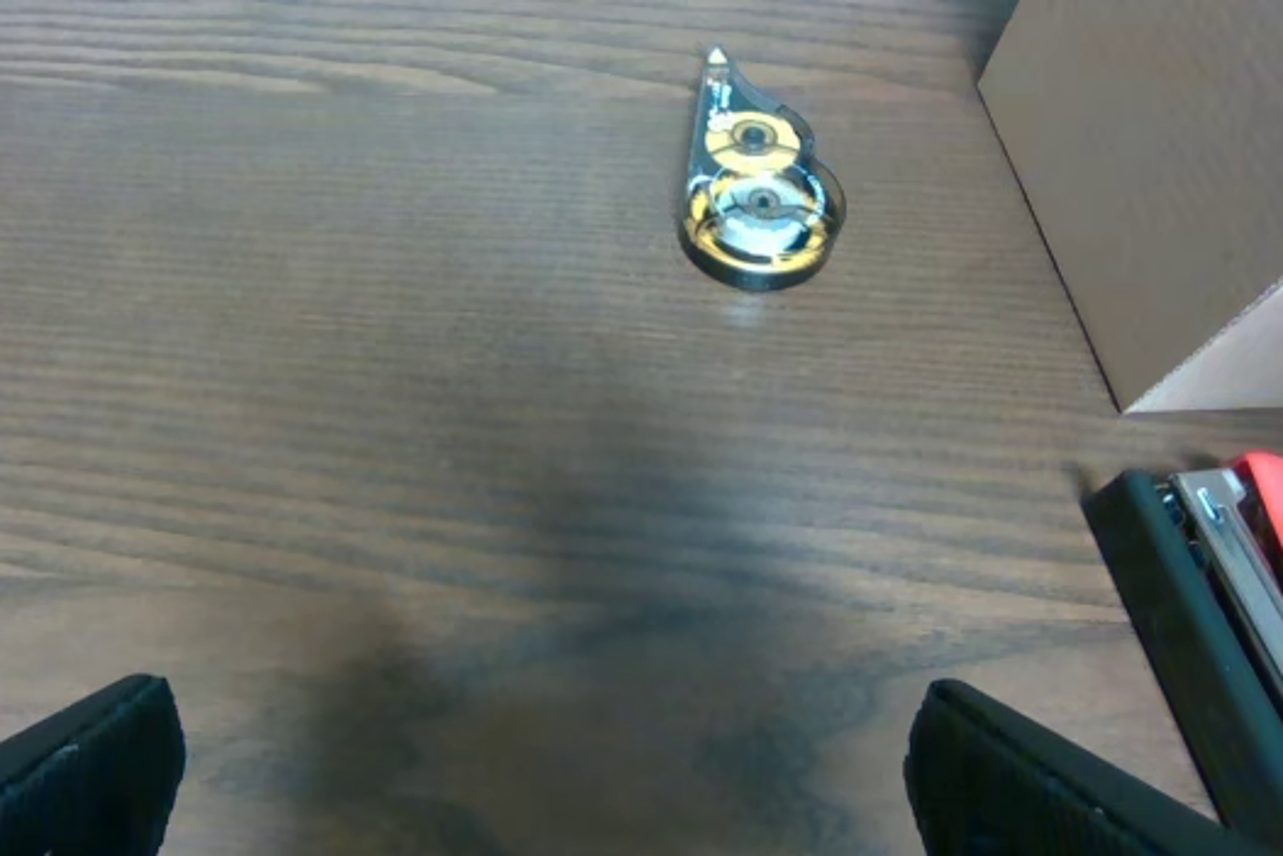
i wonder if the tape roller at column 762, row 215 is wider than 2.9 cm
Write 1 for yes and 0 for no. 1
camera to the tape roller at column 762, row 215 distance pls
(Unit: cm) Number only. 22.7
